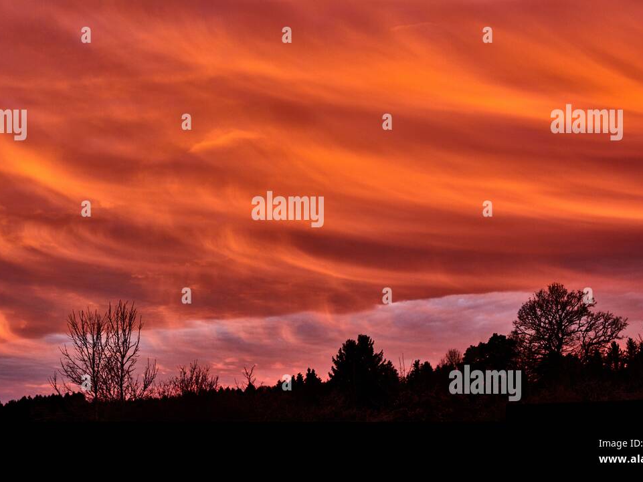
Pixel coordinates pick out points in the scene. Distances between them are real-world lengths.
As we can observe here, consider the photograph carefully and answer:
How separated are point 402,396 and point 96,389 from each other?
1743 cm

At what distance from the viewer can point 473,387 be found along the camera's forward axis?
4138 centimetres

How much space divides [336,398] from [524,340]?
1095 inches

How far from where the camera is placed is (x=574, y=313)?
193 feet

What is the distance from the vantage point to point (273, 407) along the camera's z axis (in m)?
32.5

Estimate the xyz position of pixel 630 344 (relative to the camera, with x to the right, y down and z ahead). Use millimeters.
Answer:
(23664, 7933, 59032)

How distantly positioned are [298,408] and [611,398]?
17417mm

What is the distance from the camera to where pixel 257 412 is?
31834 millimetres

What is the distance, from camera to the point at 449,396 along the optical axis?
132 feet

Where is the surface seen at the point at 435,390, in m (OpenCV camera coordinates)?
(6.13, 8.01, 40.91)

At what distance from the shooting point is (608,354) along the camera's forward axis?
194 ft

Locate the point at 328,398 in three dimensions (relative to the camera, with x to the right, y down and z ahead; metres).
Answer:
(0.34, 7.57, 36.30)

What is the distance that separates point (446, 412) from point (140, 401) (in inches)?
612

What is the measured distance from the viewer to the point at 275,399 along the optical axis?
3363 cm

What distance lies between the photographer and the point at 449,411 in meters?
38.7

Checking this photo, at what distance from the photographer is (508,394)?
41.7 meters

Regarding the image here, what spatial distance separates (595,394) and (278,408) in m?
17.6
